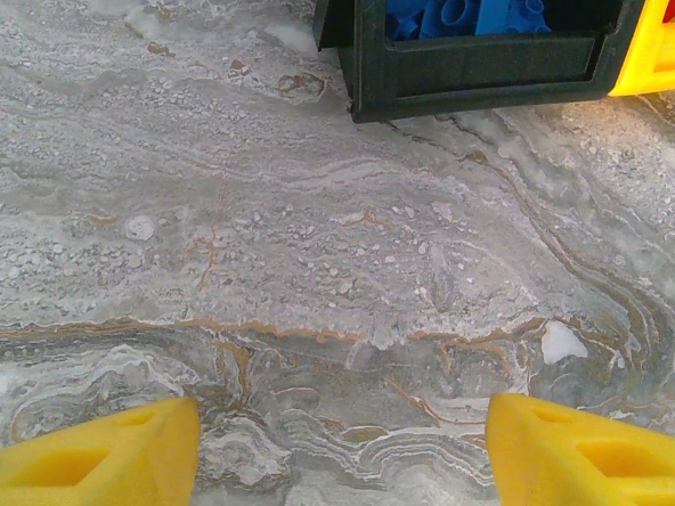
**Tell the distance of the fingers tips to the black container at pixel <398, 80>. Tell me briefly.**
126 mm.

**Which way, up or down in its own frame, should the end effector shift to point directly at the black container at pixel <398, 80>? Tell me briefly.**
It's up.

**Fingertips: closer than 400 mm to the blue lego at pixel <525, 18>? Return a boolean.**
True

